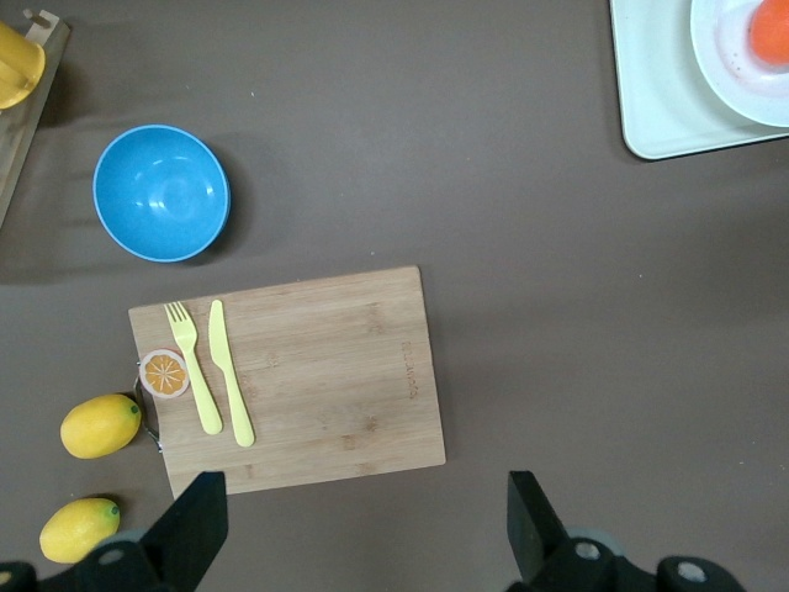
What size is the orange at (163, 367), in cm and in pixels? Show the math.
Actual size ≈ 5.5 cm
Edges: (163, 349), (163, 396)
Size in pixels = 396 - 349 = 47 px
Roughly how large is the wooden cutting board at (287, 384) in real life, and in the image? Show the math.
Actual size ≈ 32.1 cm
Edges: (156, 403), (431, 364)
Size in pixels = √((431 - 156)² + (403 - 364)²) = 278 px
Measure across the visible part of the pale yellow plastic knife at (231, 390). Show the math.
Actual size ≈ 16.8 cm
Edges: (210, 305), (245, 445)
Size in pixels = √((245 - 210)² + (445 - 305)²) = 144 px
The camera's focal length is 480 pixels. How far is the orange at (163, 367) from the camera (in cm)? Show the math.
Depth = focal length · actual size / size in pixels = 480 · 5.5 / 47 = 56.2 cm
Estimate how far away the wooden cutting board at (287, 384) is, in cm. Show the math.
Depth = focal length · actual size / size in pixels = 480 · 32.1 / 278 = 55.4 cm
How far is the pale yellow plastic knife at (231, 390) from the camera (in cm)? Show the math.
Depth = focal length · actual size / size in pixels = 480 · 16.8 / 144 = 56.0 cm
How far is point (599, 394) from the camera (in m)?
0.56
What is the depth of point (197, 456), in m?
0.56
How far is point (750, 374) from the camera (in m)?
0.56
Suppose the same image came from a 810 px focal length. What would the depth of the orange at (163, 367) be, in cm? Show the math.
Depth = focal length · actual size / size in pixels = 810 · 5.5 / 47 = 94.8 cm
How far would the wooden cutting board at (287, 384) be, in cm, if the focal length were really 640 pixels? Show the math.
Depth = focal length · actual size / size in pixels = 640 · 32.1 / 278 = 73.9 cm
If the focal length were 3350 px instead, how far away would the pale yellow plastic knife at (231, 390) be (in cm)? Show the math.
Depth = focal length · actual size / size in pixels = 3350 · 16.8 / 144 = 390.8 cm
